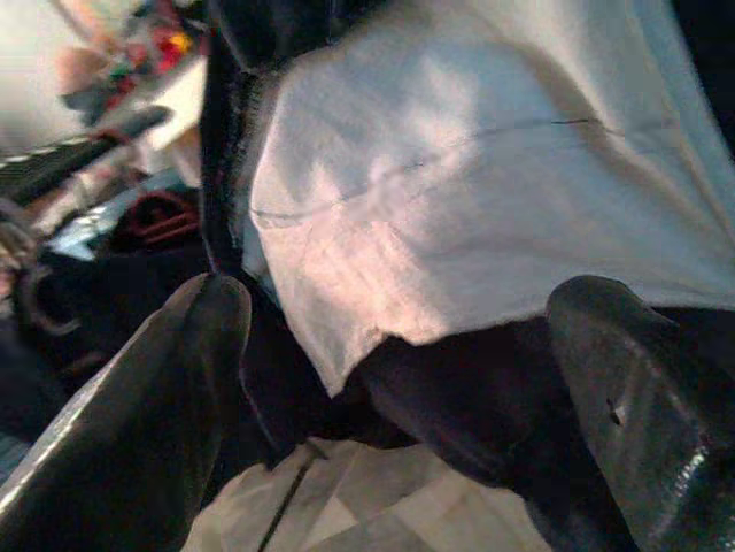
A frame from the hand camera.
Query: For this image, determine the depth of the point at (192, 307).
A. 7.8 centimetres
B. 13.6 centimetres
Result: A
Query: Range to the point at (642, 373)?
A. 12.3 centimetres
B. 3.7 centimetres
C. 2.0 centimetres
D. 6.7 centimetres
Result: D
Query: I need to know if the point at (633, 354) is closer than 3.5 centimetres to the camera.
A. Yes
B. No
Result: B
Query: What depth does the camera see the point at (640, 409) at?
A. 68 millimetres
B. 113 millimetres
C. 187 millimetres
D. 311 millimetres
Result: A
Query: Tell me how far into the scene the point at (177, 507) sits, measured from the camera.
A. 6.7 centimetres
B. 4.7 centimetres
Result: A
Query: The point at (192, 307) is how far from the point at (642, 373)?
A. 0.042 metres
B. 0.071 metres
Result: B
